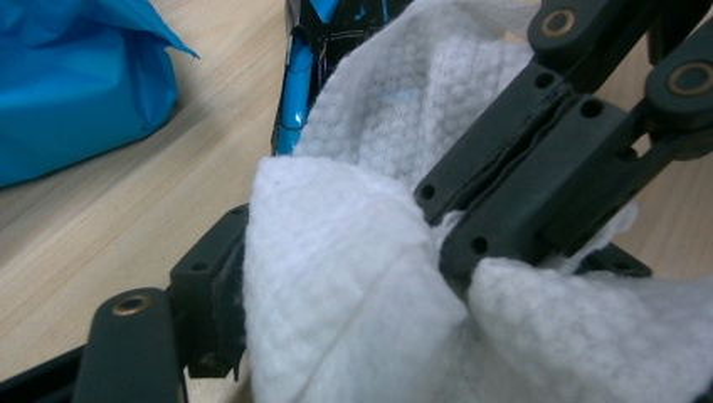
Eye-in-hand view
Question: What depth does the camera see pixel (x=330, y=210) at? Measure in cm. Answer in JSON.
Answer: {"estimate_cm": 6.3}

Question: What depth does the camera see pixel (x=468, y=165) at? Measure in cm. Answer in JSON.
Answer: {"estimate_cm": 6.2}

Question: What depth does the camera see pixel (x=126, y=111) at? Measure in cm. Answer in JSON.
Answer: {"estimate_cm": 11.4}

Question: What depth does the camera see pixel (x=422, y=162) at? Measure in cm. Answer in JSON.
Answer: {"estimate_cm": 8.2}

